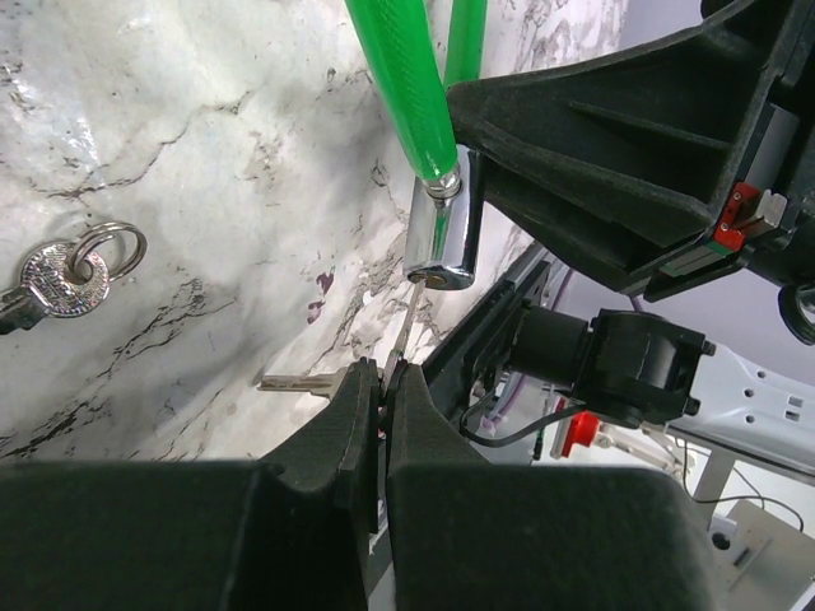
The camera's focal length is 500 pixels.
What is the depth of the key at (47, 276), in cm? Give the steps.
Physical size ~ 1.4 cm
Opposite edges: (40, 247), (58, 317)
Size in pixels = sqrt((58 - 40)**2 + (317 - 247)**2) = 72 px
Depth = focal length * physical size / size in pixels = 500 * 1.4 / 72 = 9.7 cm
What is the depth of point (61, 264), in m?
0.096
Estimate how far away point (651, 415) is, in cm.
37.8
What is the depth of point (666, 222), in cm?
13.5
